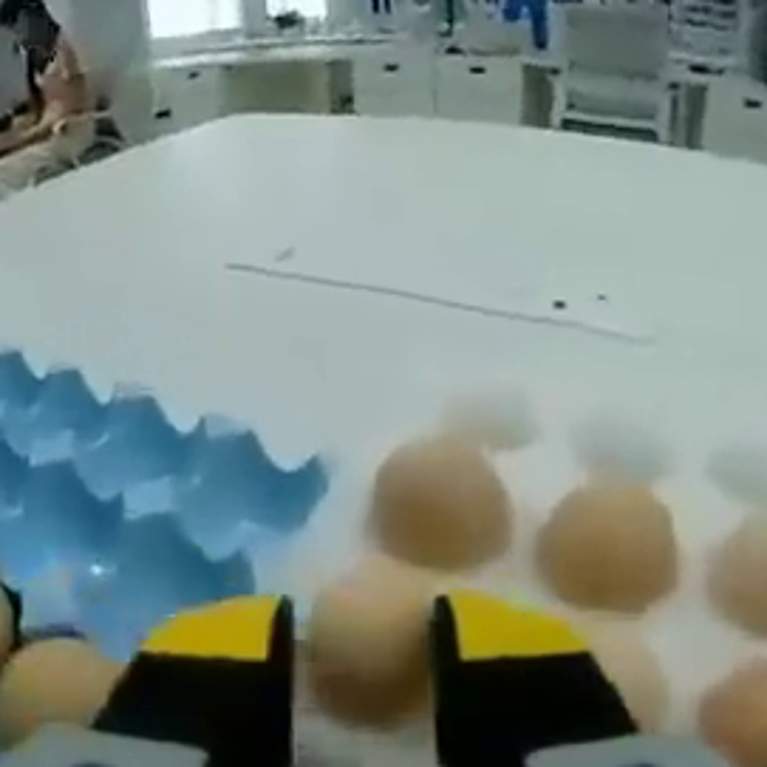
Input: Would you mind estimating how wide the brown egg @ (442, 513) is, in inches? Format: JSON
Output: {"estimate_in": 1.5}
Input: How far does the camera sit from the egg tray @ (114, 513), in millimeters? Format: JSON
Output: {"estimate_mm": 178}
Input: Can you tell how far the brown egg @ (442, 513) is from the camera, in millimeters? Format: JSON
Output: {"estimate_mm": 156}
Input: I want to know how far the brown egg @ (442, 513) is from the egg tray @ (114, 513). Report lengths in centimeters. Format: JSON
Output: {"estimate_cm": 10.8}
